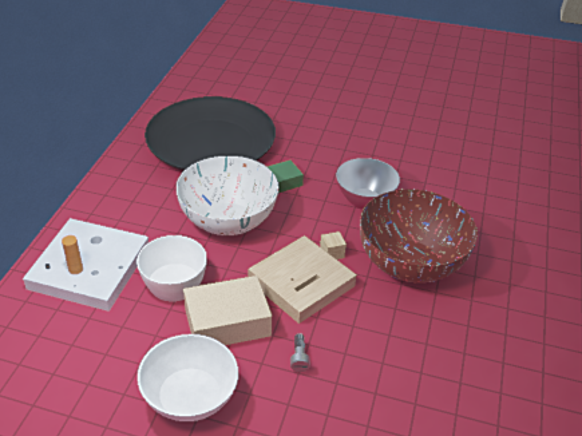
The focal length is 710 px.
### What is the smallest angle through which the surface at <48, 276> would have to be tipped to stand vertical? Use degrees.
89

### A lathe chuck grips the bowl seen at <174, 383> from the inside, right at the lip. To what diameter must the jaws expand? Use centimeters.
13

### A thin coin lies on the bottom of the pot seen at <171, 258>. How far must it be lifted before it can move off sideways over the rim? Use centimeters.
5

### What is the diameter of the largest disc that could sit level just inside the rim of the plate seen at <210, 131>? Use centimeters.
26

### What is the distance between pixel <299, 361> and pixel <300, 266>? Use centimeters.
20

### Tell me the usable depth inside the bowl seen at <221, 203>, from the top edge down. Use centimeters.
8

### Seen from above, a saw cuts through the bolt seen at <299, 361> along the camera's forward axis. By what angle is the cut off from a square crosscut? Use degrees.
89

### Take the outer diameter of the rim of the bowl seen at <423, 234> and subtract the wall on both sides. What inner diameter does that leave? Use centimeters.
19

